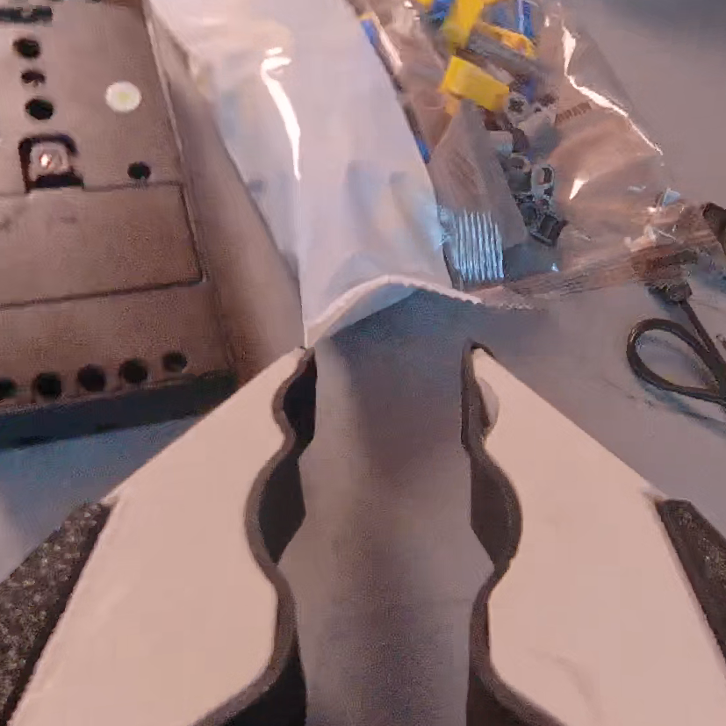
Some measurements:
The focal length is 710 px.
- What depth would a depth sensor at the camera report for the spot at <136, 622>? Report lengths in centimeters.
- Looks like 7.6 cm.
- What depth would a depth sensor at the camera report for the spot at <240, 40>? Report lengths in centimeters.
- Looks like 18.7 cm.
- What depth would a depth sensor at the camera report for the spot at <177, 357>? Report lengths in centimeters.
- Looks like 15.3 cm.
